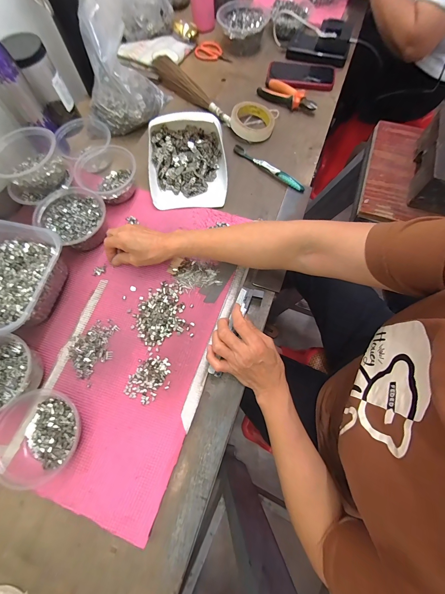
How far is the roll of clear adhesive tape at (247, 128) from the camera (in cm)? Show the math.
Edges: (230, 122), (275, 122)
Real span across the line of sight ≈ 10.4 cm
Apparent span = 275 − 230 = 45 px
Focal length ≈ 250 px
Depth = focal length × real span / apparent span = 250 × 10.4 / 45 = 57.8 cm
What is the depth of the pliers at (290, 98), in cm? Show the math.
Edges: (257, 87), (315, 110)
Real span across the line of sight ≈ 15.1 cm
Apparent span = √((315 − 257)² + (110 − 87)²) = 62 px
Depth = focal length × real span / apparent span = 250 × 15.1 / 62 = 60.9 cm
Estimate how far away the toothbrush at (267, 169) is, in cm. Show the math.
Edges: (234, 147), (304, 190)
Real span across the line of sight ≈ 17.5 cm
Apparent span = √((304 − 234)² + (190 − 147)²) = 82 px
Depth = focal length × real span / apparent span = 250 × 17.5 / 82 = 53.4 cm
